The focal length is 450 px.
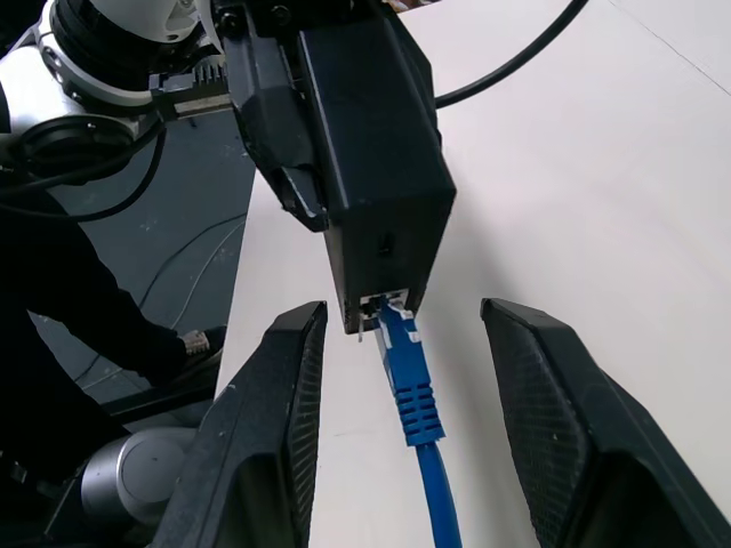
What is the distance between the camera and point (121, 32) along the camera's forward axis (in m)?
0.213

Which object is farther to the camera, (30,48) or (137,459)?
(137,459)

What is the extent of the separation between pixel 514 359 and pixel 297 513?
0.155ft

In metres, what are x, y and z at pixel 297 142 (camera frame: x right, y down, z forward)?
(-0.012, -0.026, 0.088)

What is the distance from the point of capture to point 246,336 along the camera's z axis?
0.304 metres

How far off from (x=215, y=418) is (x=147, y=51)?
0.226 meters

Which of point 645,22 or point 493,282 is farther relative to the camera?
point 645,22

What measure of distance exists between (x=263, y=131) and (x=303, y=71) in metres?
0.016

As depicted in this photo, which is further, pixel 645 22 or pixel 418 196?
pixel 645 22

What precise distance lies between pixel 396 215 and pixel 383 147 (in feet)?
0.042

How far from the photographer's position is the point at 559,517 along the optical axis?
0.217 ft

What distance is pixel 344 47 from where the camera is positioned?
3.76 inches

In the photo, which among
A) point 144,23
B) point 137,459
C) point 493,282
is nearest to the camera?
point 144,23

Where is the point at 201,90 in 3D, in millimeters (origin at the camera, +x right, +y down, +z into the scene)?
(-59, -69, 169)

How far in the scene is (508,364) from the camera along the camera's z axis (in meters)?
0.090

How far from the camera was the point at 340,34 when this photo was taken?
98 mm

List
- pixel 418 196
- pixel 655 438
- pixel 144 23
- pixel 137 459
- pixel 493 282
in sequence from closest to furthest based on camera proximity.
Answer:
pixel 655 438 → pixel 418 196 → pixel 144 23 → pixel 493 282 → pixel 137 459

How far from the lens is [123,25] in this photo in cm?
20.8

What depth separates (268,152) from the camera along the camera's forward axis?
0.289 feet

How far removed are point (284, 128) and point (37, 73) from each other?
8.83 inches

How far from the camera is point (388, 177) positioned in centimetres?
8.0

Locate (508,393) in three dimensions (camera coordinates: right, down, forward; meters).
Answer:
(0.030, 0.024, 0.090)

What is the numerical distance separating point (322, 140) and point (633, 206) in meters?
0.267
